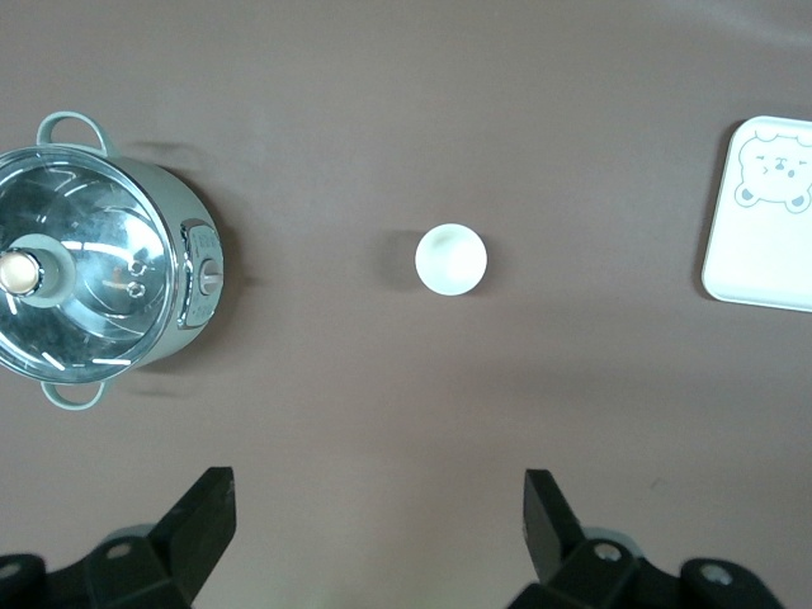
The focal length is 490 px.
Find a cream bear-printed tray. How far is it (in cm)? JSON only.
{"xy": [759, 246], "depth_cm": 59.4}
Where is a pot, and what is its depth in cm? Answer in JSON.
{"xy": [111, 250], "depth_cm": 55.2}
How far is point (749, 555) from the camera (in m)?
0.66
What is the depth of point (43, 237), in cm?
45.9
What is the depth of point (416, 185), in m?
0.60
